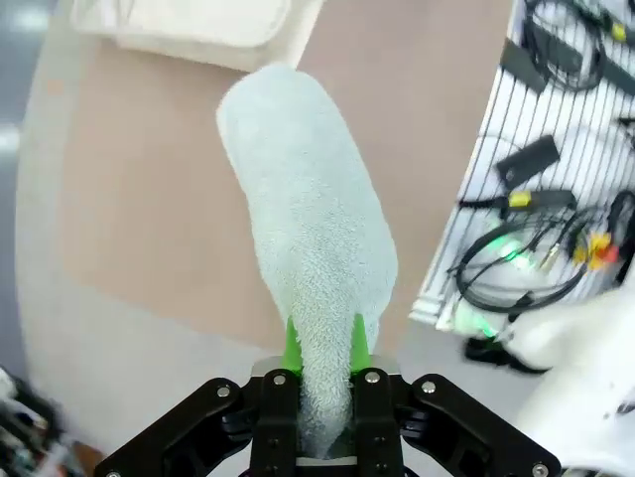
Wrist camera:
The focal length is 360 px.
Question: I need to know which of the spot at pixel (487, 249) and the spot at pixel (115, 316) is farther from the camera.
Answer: the spot at pixel (115, 316)

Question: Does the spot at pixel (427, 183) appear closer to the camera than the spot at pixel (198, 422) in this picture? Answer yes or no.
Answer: no

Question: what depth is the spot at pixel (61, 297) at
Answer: 60.1 inches

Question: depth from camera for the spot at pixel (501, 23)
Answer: 15.9 inches

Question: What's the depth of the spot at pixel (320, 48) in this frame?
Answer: 16.7 inches

